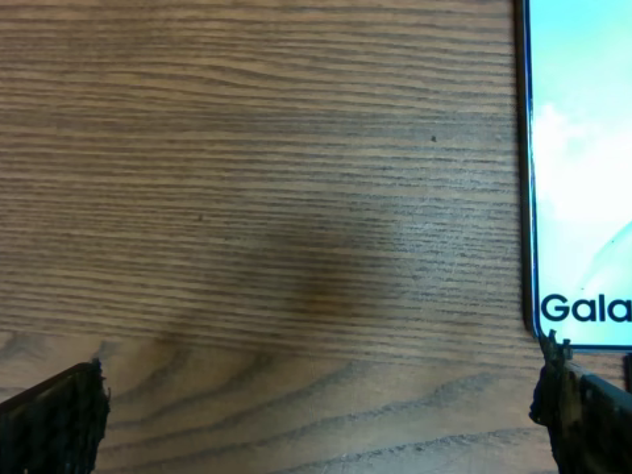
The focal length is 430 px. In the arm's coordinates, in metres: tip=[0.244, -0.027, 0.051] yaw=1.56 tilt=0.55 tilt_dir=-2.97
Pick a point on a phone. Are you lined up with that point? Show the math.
Phone: at (623, 59)
Where the gripper would land: (325, 344)
Gap right in the image ≈ 0.102 m
Gap up in the image ≈ 0.099 m
Image right, in the arm's axes = (cos(yaw), sin(yaw)) = (cos(1.56), sin(1.56)) = (0.011, 1.000)
Image up, in the arm's axes = (-sin(yaw), cos(yaw)) = (-1.000, 0.011)
Move = gap right × image right + gap up × image up = 0.102 × (0.011, 1.000) + 0.099 × (-1.000, 0.011) = (-0.098, 0.103) m
Goal = tip + move = (0.244, -0.027) + (-0.098, 0.103) = (0.146, 0.076) m
Distance to move = √((-0.098)² + 0.103²) = 0.142 m
Lined up (within 0.02 m)? 0.142 ≥ 0.02, so no
